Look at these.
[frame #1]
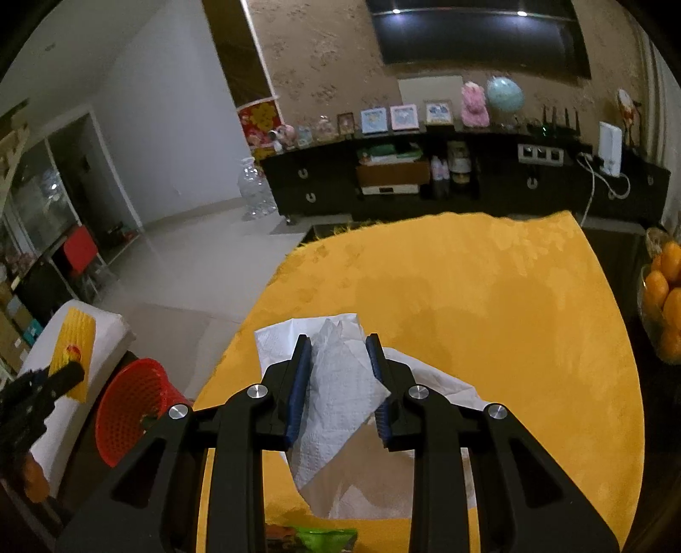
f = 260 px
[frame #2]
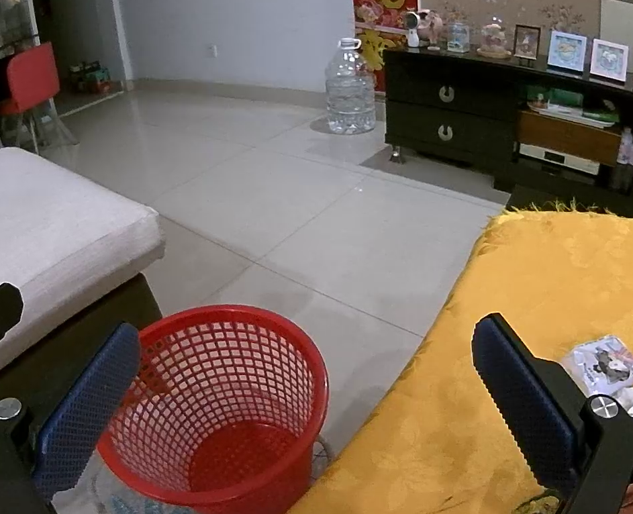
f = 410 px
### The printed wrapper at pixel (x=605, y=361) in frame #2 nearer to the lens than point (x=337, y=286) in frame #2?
yes

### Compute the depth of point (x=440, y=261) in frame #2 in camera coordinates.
106.4 cm

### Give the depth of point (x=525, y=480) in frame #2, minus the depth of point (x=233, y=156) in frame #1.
-158.8 cm

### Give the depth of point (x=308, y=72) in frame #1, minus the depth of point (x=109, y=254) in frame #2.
72.2 cm

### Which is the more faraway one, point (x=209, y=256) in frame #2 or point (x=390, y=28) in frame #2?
point (x=390, y=28) in frame #2

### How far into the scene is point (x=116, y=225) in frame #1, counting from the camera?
302.9 cm

